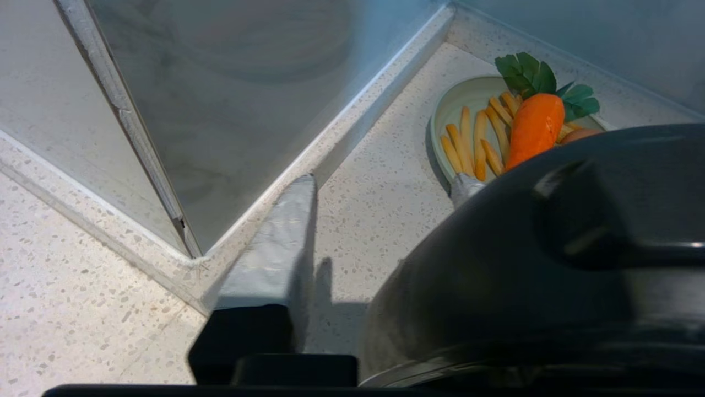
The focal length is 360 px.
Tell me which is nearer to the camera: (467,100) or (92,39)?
(92,39)

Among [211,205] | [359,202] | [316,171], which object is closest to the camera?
[211,205]

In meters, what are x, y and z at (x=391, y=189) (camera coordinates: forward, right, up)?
(0.323, 0.033, 0.015)

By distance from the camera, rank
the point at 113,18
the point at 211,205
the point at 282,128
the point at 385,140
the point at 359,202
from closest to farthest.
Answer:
the point at 113,18, the point at 211,205, the point at 282,128, the point at 359,202, the point at 385,140

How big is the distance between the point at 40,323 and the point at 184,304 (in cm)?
8.1

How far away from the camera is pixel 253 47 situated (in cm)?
14.3

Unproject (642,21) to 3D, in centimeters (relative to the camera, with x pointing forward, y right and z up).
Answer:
(34.5, 28.1, 18.1)

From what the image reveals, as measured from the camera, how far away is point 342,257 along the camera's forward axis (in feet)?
0.914

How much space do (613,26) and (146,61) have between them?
1.437 feet

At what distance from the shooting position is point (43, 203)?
0.255 m

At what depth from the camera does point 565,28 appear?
38.4 cm

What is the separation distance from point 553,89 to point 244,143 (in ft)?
1.046

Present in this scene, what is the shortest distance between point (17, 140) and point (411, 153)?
0.302m

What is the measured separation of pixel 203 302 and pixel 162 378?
0.179 feet

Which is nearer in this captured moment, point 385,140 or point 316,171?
point 316,171

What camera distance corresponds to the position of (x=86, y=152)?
0.527 feet

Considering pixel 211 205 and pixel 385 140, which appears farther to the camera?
pixel 385 140

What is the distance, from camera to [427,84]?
1.362ft

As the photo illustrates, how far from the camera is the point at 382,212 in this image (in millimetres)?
308

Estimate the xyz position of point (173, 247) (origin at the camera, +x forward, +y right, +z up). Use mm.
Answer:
(209, -107, -24)

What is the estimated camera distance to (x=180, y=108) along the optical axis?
0.409 ft

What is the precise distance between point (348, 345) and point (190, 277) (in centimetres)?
11.3

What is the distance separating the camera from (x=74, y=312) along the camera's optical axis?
0.723 ft
